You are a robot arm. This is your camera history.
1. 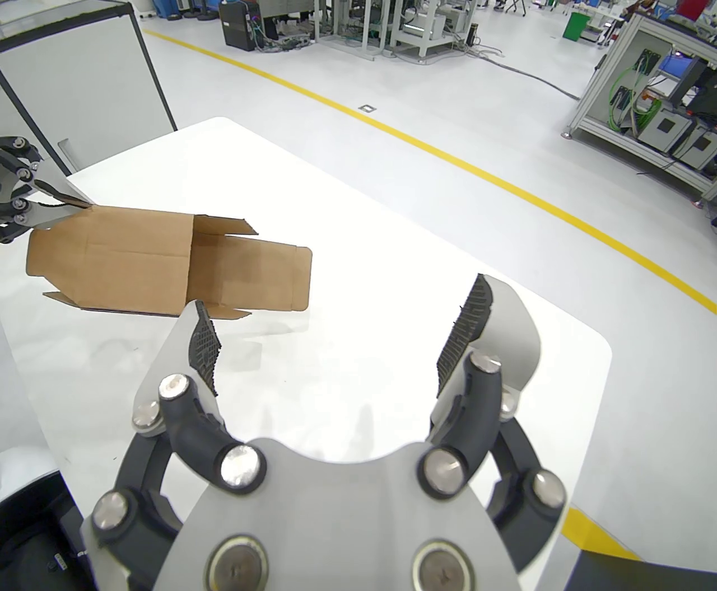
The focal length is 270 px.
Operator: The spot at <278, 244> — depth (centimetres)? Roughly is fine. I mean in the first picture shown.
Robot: I'd estimate 29 cm.
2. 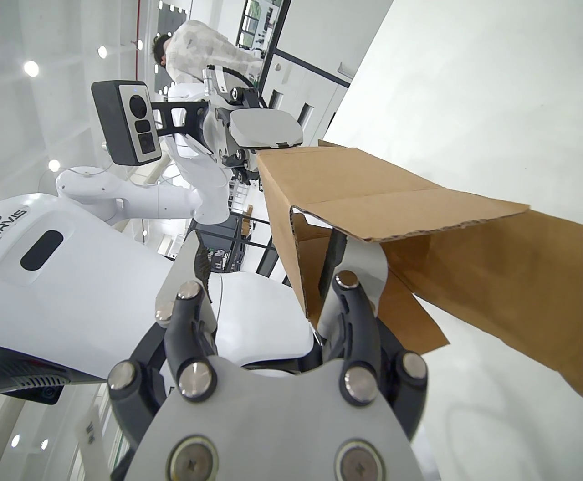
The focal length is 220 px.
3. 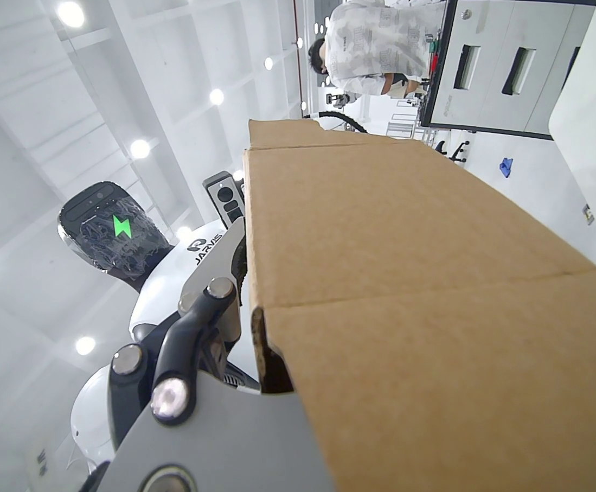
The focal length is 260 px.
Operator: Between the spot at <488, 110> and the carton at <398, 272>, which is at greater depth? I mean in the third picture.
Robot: The spot at <488, 110> is deeper.
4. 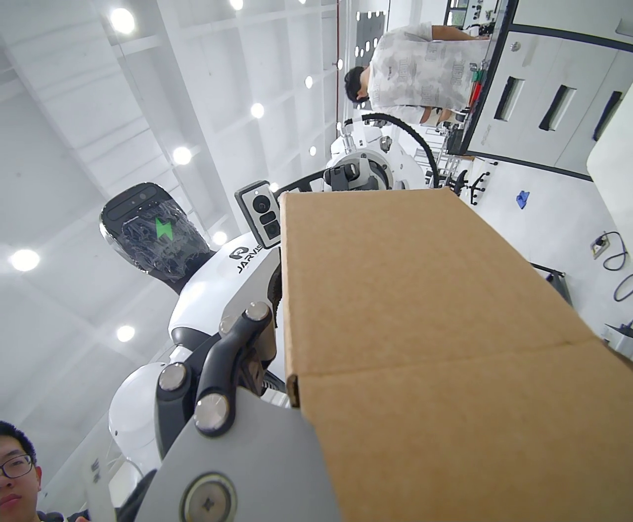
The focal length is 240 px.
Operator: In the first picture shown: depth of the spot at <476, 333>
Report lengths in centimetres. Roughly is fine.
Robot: Maybe 9 cm.
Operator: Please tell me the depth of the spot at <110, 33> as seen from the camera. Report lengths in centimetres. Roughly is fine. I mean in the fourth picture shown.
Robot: Its depth is about 304 cm.
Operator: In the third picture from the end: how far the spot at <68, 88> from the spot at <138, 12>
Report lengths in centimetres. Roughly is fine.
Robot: roughly 258 cm
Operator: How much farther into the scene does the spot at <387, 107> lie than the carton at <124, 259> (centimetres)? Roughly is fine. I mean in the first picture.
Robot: Roughly 208 cm farther from the camera.
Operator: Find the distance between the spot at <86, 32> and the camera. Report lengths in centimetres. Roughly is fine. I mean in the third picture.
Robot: Roughly 309 cm from the viewpoint.
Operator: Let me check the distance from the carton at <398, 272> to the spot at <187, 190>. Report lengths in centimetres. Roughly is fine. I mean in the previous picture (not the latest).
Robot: My estimate is 503 cm.
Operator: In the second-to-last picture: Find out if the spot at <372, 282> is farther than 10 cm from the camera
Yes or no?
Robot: No.
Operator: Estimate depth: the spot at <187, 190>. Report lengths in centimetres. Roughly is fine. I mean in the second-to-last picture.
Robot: The camera is 455 cm from the spot at <187, 190>.
